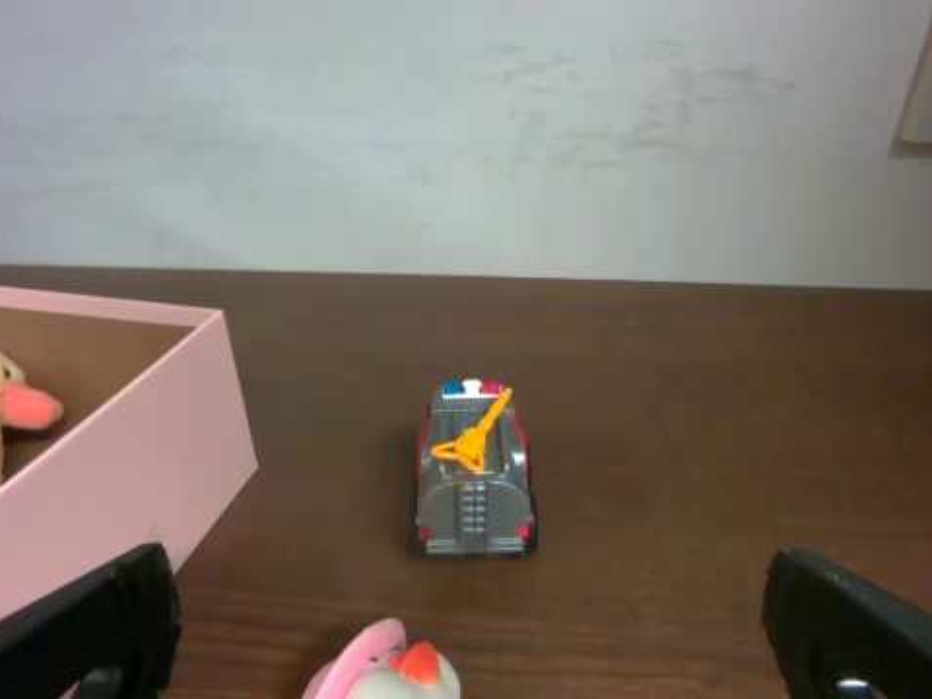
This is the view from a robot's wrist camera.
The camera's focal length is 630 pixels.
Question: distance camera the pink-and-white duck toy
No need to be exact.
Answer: About 9 inches

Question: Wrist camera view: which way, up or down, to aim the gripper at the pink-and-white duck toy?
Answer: Down

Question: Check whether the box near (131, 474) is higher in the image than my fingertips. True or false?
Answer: True

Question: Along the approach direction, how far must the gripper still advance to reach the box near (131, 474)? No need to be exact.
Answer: About 5 inches

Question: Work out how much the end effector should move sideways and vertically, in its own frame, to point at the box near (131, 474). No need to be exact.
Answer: Left 6 inches, then down 3 inches

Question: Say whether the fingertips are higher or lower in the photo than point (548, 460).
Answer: Lower

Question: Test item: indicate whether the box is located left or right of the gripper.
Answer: Left

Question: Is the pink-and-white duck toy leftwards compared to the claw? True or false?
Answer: True

